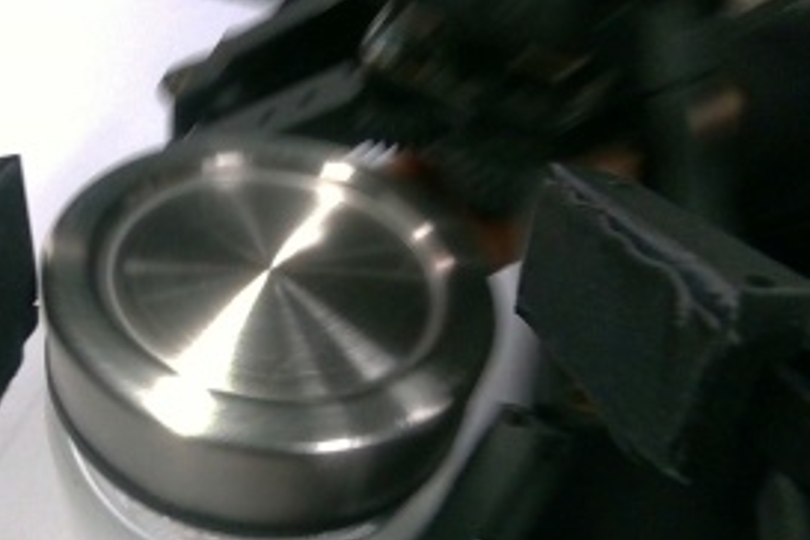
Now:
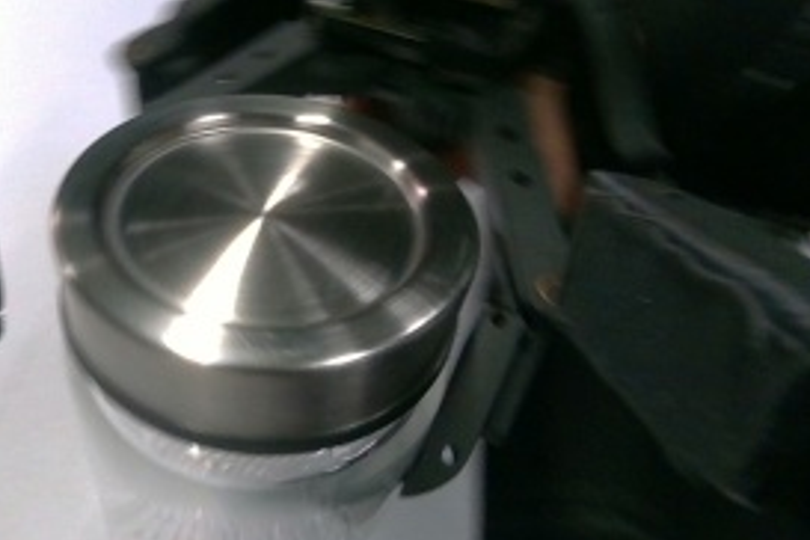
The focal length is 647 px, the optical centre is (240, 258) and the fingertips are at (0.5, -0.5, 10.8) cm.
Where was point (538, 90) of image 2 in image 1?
[605, 159]
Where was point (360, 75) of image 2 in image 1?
[407, 128]
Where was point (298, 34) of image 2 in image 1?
[346, 79]
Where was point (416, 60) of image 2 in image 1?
[469, 118]
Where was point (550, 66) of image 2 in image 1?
[623, 136]
